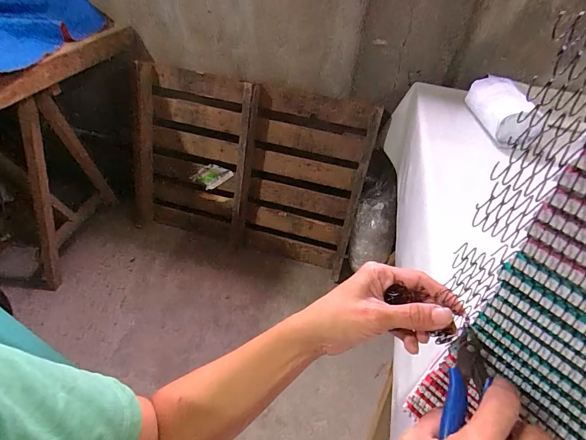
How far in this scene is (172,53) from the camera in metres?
1.332

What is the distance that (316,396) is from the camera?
1088mm

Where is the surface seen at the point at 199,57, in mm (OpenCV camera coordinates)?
(-368, -638, 1309)

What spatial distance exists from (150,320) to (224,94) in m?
0.913

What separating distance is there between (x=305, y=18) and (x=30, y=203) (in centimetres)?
123.8

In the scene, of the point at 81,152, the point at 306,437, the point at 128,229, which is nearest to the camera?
the point at 306,437

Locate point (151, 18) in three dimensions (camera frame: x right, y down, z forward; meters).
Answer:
(-0.530, -0.754, 1.248)

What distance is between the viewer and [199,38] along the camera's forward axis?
1.234m

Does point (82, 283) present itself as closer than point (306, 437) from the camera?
No

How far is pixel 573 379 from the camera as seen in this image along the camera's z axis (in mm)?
210

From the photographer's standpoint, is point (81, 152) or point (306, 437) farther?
point (81, 152)

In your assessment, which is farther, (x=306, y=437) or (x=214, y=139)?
(x=214, y=139)

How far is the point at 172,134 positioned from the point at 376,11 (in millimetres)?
896

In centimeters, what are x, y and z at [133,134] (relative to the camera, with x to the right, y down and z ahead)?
(-68.2, -36.5, 142.2)

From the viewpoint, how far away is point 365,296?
27.6cm

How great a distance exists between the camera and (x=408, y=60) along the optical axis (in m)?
1.132

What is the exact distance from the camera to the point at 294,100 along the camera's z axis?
121.7cm

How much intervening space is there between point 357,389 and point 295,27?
1218 mm

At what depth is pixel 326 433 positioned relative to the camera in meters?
1.021

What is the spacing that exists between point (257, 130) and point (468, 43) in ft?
2.522

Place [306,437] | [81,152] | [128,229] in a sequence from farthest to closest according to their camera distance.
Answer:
[128,229] > [81,152] > [306,437]

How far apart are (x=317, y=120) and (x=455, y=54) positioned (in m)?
0.498

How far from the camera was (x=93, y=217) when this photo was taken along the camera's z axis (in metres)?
1.406
